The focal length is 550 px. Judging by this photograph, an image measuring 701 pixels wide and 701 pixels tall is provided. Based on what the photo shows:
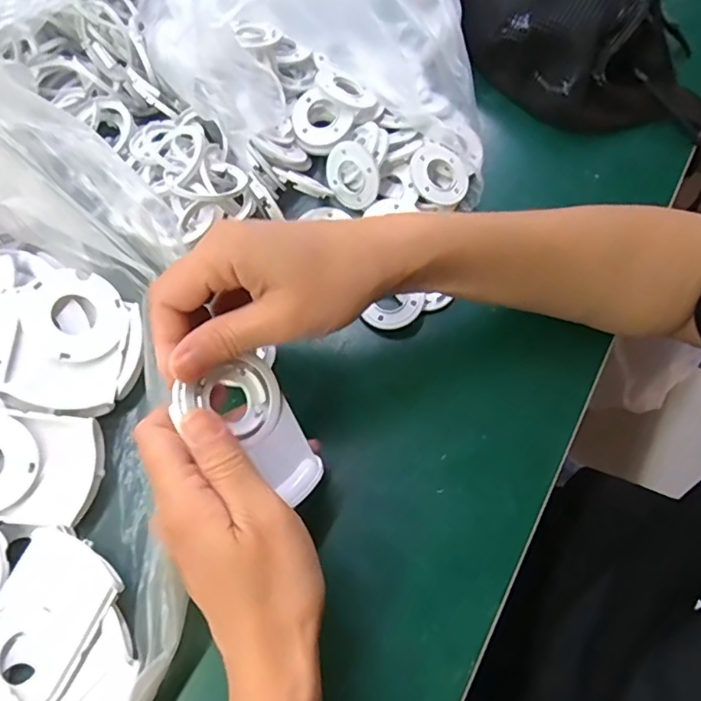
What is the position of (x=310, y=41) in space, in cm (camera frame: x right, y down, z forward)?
(-3.0, -22.9, 42.0)

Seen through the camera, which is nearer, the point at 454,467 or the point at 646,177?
the point at 454,467

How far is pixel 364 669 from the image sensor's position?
0.936ft

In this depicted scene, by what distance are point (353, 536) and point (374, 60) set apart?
1.100 ft

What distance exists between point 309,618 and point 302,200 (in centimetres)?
28.0

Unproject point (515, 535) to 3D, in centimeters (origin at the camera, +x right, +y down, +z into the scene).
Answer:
(9.1, 10.3, 30.2)

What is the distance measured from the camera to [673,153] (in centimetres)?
44.5

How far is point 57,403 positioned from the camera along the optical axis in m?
0.309

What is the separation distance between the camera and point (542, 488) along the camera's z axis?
0.312 meters

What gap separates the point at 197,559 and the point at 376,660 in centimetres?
12.7

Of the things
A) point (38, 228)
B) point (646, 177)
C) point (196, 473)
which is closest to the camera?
point (196, 473)

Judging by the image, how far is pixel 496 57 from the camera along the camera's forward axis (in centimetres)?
44.5

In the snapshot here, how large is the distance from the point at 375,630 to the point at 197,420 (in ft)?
0.510

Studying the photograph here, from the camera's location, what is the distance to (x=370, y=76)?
1.374 ft

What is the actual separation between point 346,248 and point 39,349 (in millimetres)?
186

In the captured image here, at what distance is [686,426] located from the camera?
2.719 feet

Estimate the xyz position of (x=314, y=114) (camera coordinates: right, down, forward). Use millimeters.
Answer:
(-27, -177, 425)

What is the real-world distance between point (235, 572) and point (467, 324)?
0.239 metres

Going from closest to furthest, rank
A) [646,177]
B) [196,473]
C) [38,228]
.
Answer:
[196,473] < [38,228] < [646,177]

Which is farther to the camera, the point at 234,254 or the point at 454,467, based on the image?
the point at 454,467

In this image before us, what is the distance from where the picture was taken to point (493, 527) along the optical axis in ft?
1.002

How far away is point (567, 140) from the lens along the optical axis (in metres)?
0.443

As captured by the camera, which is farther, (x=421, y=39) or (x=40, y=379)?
(x=421, y=39)
